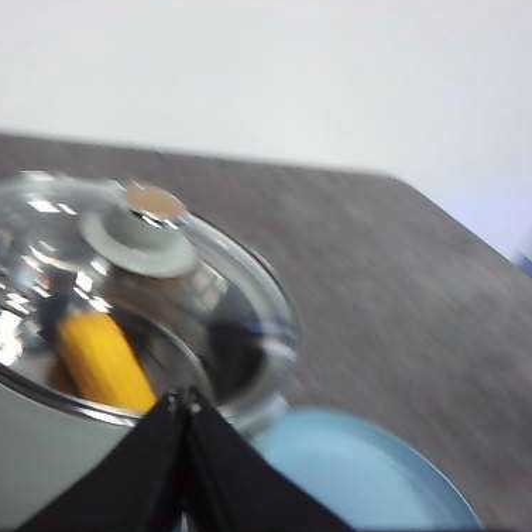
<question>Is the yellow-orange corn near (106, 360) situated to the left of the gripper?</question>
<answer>Yep</answer>
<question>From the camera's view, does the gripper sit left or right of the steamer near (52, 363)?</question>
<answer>Right</answer>
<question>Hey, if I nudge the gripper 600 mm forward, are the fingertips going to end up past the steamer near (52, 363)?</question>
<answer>Yep</answer>
